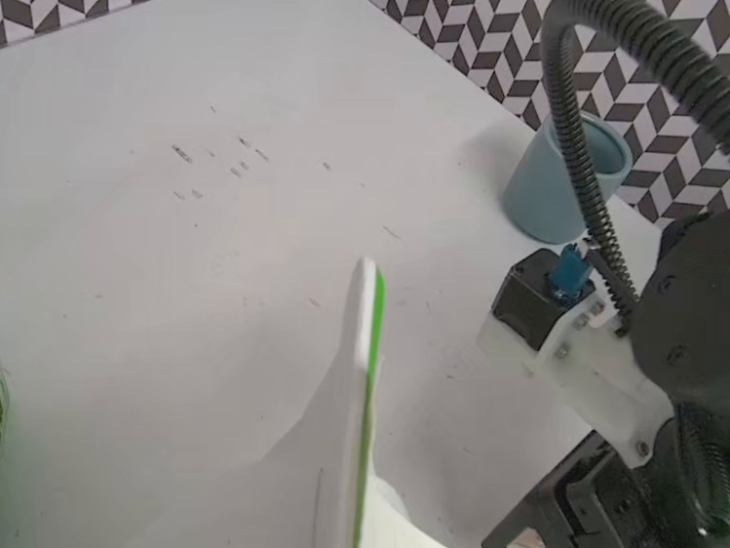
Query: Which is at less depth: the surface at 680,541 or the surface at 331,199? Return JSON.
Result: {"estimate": "surface at 680,541"}
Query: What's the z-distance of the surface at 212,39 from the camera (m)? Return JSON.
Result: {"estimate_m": 0.608}
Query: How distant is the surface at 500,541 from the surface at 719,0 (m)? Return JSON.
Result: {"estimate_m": 0.484}
